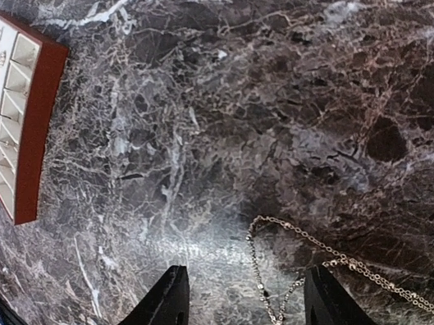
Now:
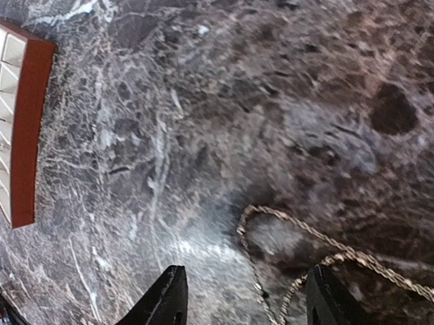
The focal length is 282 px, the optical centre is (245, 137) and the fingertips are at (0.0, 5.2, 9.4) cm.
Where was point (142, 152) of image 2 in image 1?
[157, 162]
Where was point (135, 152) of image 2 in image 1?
[150, 161]
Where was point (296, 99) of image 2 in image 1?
[304, 125]
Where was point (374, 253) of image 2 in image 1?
[363, 259]
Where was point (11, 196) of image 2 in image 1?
[15, 193]
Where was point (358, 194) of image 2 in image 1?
[352, 209]
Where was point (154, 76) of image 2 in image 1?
[172, 93]
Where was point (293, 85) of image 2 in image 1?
[302, 113]
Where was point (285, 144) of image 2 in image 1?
[291, 163]
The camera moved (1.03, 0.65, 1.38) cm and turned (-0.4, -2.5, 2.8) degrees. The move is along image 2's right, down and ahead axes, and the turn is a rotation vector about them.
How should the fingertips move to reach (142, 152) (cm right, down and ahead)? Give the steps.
In image 1: (157, 162)
Lens distortion: small
Without the rotation = (157, 162) rotated by (0.4, 2.5, -2.8) degrees = (172, 164)
Parallax in x = 172 - 142 = 30 px
Pixels from centre = 172 - 245 = -73 px
Depth = (focal length · move right - pixels from centre · move ahead) / parallax = (282 · 1.03 - (-73) · 1.38) / 30 = (290.46 - (-100.74)) / 30 = 391.2 / 30 = 13.0 cm
Right of the camera ≈ -5.0 cm
Down from the camera ≈ 0.8 cm
From the fingertips = (right, down, depth) - fingertips = (-5.0, 0.8, 13.0) - (0.0, 5.2, 9.4) = (-5.0, -4.4, 3.6) cm
Would closing now pinch that exact spot? no
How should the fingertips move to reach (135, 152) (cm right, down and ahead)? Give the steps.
In image 1: (150, 161)
Lens distortion: small
Without the rotation = (150, 161) rotated by (0.4, 2.5, -2.8) degrees = (165, 163)
Parallax in x = 165 - 135 = 30 px
Pixels from centre = 165 - 245 = -80 px
Depth = (focal length · move right - pixels from centre · move ahead) / parallax = (282 · 1.03 - (-80) · 1.38) / 30 = (290.46 - (-110.4)) / 30 = 400.86 / 30 = 13.4 cm
Right of the camera ≈ -5.5 cm
Down from the camera ≈ 0.8 cm
From the fingertips = (right, down, depth) - fingertips = (-5.5, 0.8, 13.4) - (0.0, 5.2, 9.4) = (-5.5, -4.4, 4.0) cm
Would closing now pinch that exact spot? no
